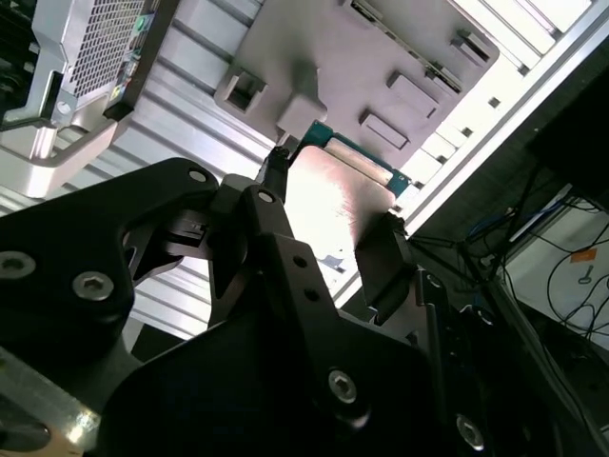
How far does the camera sit from the spot at (87, 184) in centimeters? Reply in plain English. -> About 46.0 centimetres from the camera.
How much distance separates the camera from the spot at (542, 307) in centimeters? Reply in plain English. -> Depth: 151.6 centimetres.
How far does the spot at (180, 284) lie from the point of view of this shot in centimeters? Reply in plain English. -> The spot at (180, 284) sits about 54.9 centimetres away.
How far is the spot at (459, 387) from me, looking through this camera in centimeters? Reply in plain English. -> 7.6 centimetres from the camera.
Measure the spot at (459, 387) to the spot at (542, 307), straight line. Answer in centimeters. Reply in plain English. -> They're about 174.6 centimetres apart.
Tell me the distance from the viewpoint to the spot at (493, 106). Answer in centimeters. Reply in plain English. -> The depth is 40.4 centimetres.
Guess how far the spot at (535, 252) is from the lens. Answer in centimeters. Reply in plain English. -> Roughly 135.5 centimetres.
